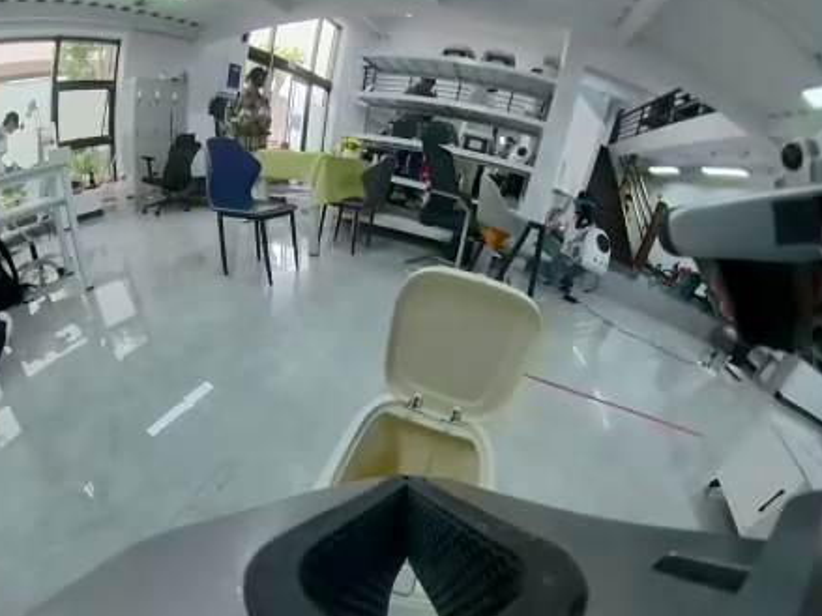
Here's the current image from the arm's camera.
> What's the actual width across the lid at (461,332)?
18.5 cm.
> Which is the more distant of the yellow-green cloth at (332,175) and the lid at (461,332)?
The yellow-green cloth.
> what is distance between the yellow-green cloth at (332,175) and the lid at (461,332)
198.0 cm.
